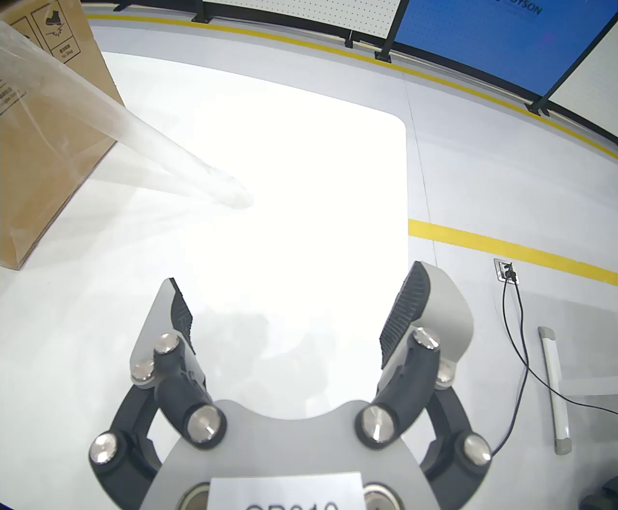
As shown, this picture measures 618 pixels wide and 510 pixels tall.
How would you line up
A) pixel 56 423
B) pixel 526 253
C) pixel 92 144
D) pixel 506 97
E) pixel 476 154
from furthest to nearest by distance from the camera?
pixel 506 97 > pixel 476 154 > pixel 526 253 > pixel 92 144 > pixel 56 423

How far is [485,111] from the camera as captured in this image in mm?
1717

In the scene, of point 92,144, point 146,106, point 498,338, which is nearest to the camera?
point 92,144

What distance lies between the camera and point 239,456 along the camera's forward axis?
54 millimetres

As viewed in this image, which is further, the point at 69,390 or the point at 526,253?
the point at 526,253

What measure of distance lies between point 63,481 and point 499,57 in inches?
114.57

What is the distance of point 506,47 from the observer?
1604 mm

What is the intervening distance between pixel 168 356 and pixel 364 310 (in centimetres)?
20.3

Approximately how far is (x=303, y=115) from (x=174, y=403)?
16.27 inches

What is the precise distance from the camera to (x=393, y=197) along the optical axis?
321mm

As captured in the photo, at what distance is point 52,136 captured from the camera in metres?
0.22

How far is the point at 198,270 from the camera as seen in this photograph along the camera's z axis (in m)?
0.24

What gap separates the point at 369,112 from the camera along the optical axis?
0.40m

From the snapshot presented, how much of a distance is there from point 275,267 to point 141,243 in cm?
14.5

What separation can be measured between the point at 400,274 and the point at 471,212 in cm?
127.7

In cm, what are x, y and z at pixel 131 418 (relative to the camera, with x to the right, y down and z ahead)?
(-5.4, 5.1, 7.2)

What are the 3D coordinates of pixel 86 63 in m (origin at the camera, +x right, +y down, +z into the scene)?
(-0.231, -0.207, 0.227)

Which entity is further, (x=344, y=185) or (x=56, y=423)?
(x=344, y=185)

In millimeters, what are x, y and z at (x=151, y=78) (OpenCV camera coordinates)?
(-251, -295, 372)

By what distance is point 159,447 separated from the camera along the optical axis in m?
0.18

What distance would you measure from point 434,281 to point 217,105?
0.41 meters

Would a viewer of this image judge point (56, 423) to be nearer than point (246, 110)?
Yes

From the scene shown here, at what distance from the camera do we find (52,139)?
223 mm
